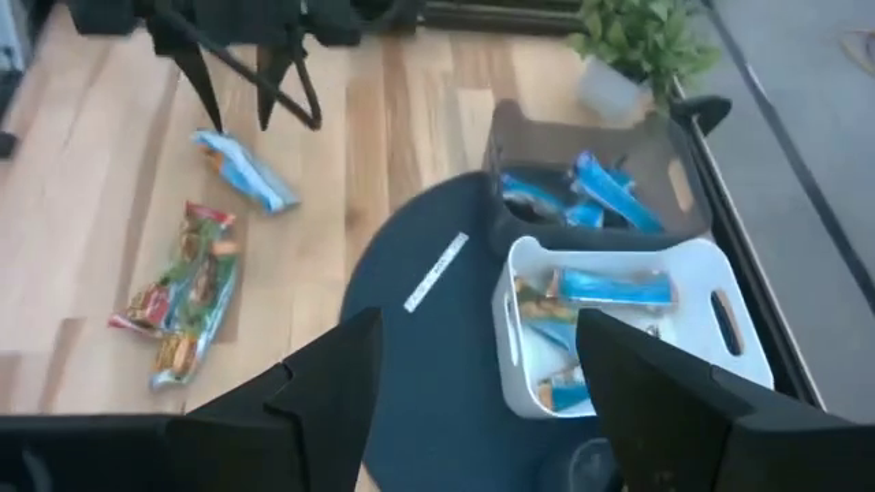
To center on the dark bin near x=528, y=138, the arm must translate right.
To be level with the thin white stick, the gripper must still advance 11.4 in.
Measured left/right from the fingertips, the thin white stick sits 0.6 in left.
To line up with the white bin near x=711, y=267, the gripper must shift right.
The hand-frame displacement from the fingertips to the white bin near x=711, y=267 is 8.9 in right, 3.7 in down and 10.2 in forward.
